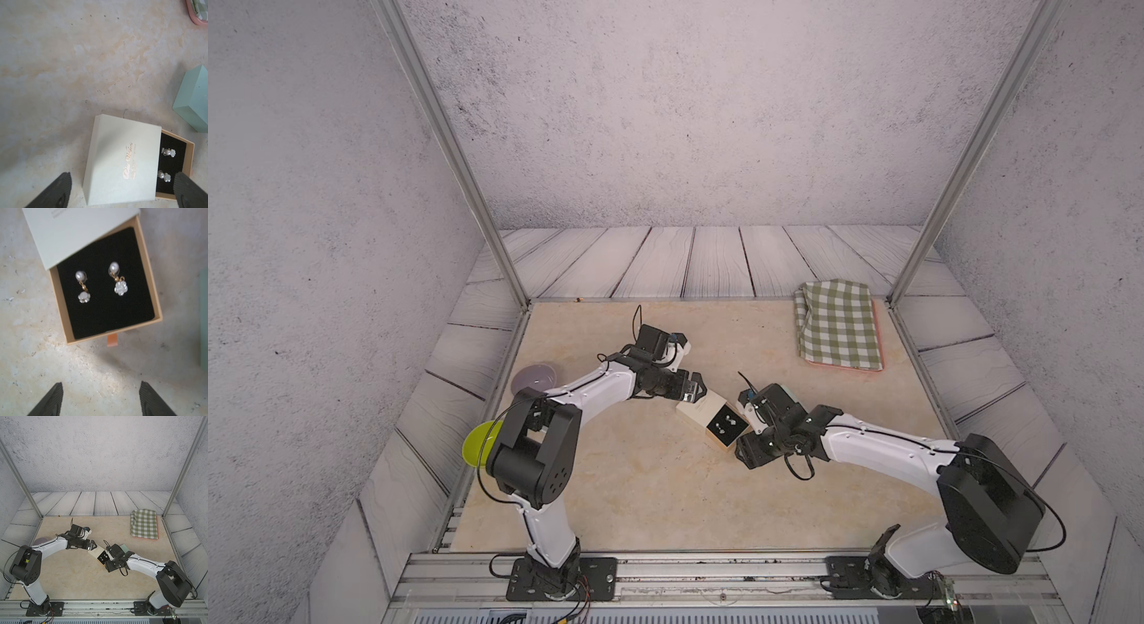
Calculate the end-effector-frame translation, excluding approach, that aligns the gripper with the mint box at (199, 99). 14.4cm right; 1.0cm up
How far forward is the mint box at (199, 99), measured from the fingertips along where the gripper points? ~13.4cm
